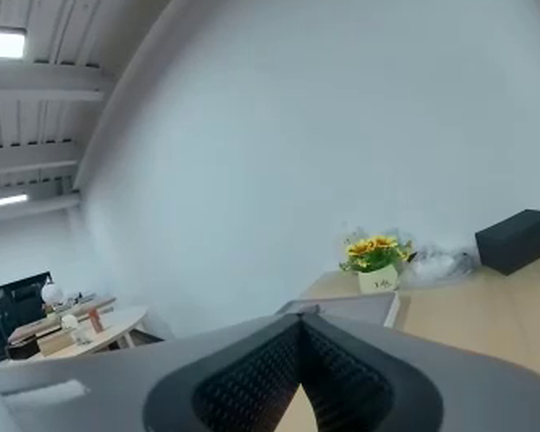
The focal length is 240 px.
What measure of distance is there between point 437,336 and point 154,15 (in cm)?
216.0

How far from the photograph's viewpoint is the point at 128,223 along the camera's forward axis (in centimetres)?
214.5

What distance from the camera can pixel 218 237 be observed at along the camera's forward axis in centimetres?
145.1

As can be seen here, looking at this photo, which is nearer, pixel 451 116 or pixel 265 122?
pixel 451 116

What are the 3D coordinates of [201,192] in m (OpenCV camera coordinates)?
(-0.404, -0.136, 1.445)

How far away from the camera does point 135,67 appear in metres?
1.613

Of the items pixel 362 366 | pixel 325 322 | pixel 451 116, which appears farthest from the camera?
pixel 451 116

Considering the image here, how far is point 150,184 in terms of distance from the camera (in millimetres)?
1784

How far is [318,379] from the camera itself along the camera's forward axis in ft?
0.294

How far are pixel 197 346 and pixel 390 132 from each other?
0.883 meters

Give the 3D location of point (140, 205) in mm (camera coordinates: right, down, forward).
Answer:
(-1067, -75, 1944)

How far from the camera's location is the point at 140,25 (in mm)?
1445

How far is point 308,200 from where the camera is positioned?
1.033m

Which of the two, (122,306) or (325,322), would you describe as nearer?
(325,322)

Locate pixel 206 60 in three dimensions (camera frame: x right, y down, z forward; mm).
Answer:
(-370, -837, 1198)

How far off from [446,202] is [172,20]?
1.861m

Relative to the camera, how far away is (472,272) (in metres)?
0.544

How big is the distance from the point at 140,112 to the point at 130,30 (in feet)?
2.327

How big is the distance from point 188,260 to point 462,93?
1.767m

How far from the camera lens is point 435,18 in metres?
0.559

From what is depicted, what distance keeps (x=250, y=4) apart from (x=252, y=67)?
34.2 centimetres

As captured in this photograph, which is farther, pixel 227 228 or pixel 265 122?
pixel 227 228

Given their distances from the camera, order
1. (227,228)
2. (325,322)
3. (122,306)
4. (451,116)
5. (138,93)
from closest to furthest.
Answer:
1. (325,322)
2. (451,116)
3. (227,228)
4. (138,93)
5. (122,306)
